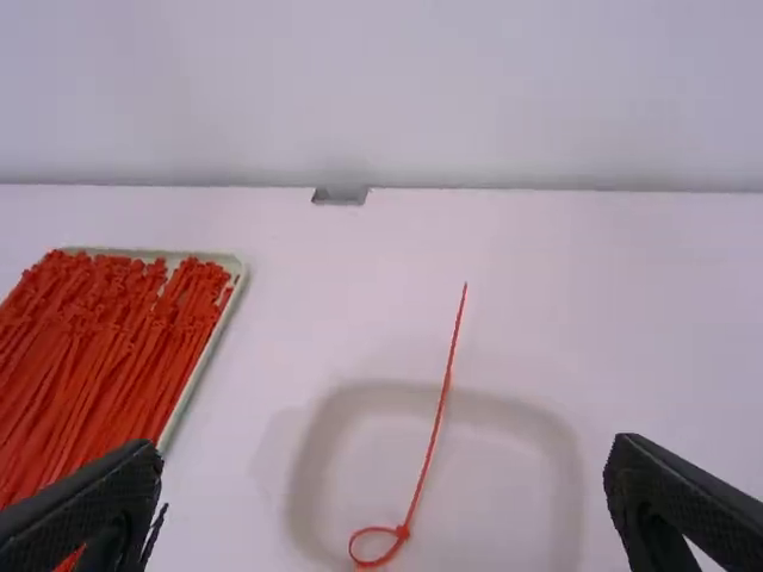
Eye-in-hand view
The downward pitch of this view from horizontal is 48°.
